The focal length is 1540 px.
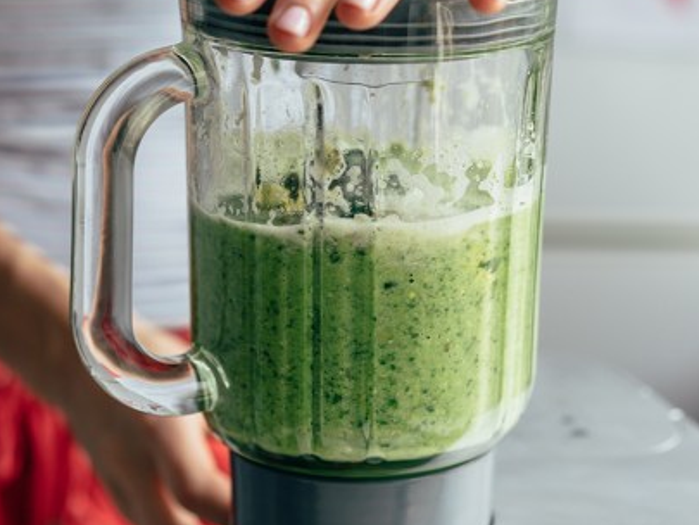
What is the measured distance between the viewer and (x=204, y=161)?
593mm

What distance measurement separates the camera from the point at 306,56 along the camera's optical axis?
0.55 meters

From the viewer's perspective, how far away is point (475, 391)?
59 cm

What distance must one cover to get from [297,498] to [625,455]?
0.20 meters

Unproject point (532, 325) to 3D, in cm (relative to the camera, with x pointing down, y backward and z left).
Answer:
(3, -63, -7)

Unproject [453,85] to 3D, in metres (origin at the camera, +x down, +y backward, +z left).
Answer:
(-0.06, -0.55, -0.04)

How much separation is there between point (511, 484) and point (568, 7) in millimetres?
1179

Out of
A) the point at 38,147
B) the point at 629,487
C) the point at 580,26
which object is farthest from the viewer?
the point at 580,26

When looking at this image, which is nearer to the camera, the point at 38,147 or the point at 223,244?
the point at 223,244

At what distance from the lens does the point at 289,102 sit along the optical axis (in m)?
0.56

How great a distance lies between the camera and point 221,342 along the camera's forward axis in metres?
0.60

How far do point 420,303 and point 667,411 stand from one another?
288 mm

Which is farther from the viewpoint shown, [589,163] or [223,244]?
[589,163]

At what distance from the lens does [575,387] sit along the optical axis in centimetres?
84

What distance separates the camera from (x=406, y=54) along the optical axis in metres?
0.54

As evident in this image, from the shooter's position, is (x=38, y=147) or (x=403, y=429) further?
(x=38, y=147)

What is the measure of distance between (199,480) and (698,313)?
4.26ft

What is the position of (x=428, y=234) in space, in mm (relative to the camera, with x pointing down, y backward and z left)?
(-10, -552, -29)

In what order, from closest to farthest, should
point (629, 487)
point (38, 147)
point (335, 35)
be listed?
point (335, 35) → point (629, 487) → point (38, 147)

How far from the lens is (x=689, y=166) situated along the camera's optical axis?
1868 millimetres

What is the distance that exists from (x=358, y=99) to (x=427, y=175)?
0.04m

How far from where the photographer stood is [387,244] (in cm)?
55
